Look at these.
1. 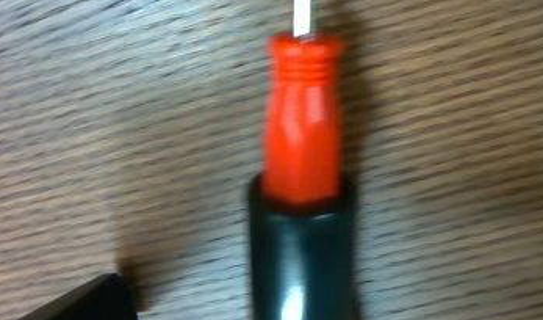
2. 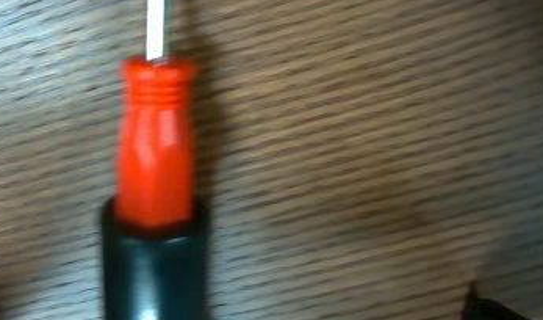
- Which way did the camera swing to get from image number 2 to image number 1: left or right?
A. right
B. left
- B.
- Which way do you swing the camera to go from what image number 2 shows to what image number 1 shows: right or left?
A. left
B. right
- A.
